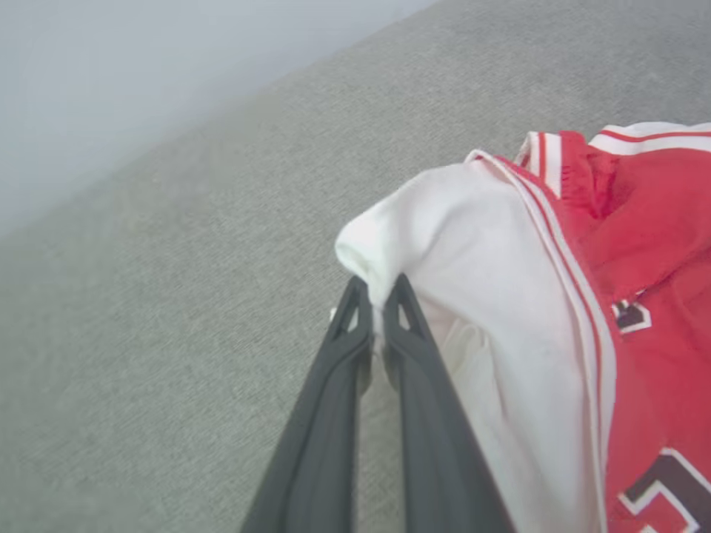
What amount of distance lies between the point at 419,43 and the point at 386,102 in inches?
3.49

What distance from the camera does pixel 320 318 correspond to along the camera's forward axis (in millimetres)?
211

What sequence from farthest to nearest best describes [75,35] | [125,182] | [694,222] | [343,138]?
[75,35] > [125,182] > [343,138] > [694,222]

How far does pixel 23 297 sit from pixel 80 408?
0.380ft

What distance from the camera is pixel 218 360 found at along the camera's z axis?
214 mm

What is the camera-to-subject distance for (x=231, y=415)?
0.651ft

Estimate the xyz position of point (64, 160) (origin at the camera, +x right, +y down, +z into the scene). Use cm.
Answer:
(-35.0, -12.8, 45.6)

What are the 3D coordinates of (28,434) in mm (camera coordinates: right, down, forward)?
(-189, 98, 222)

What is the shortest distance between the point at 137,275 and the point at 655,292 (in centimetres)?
30.3

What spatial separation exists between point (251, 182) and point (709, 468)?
29.9cm

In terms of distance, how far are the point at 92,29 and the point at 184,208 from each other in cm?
26.4

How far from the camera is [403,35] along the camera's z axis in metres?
0.33

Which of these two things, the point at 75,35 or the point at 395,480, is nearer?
the point at 395,480

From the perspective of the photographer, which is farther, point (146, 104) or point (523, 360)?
point (146, 104)

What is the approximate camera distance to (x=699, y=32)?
255mm

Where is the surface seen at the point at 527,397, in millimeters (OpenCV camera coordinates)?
(50, 39, 102)

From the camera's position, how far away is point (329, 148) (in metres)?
0.27

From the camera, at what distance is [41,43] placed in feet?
1.20

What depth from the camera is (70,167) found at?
46.6cm

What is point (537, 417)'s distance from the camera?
0.329ft

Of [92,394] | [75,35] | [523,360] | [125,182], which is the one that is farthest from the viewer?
[75,35]

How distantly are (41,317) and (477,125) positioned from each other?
13.09 inches

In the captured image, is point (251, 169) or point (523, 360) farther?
point (251, 169)
